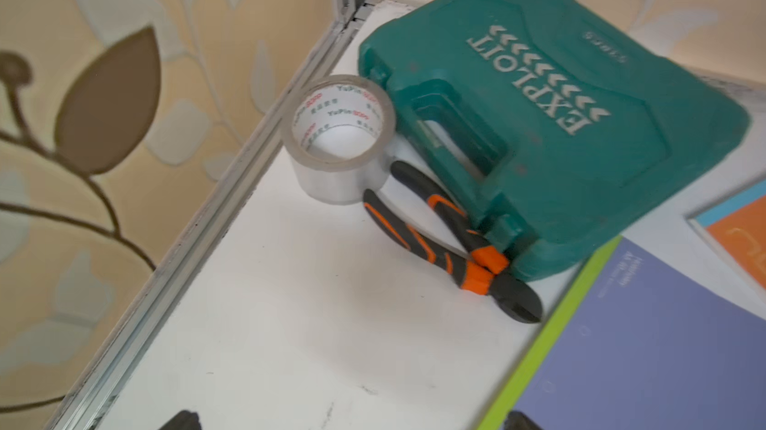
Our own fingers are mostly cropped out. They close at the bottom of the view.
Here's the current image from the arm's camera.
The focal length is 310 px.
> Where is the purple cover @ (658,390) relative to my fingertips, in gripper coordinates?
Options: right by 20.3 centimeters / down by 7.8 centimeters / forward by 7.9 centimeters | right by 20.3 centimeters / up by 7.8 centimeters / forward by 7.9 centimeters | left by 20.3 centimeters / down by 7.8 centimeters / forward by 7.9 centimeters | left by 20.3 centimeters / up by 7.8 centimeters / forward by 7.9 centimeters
right by 20.3 centimeters / down by 7.8 centimeters / forward by 7.9 centimeters
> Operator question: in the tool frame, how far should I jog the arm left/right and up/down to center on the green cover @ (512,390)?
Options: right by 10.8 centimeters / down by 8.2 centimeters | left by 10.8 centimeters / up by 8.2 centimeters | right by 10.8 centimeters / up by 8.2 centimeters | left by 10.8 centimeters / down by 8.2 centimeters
right by 10.8 centimeters / down by 8.2 centimeters
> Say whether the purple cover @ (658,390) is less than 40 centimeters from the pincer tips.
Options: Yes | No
Yes
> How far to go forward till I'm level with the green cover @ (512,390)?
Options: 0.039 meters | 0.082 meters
0.082 meters
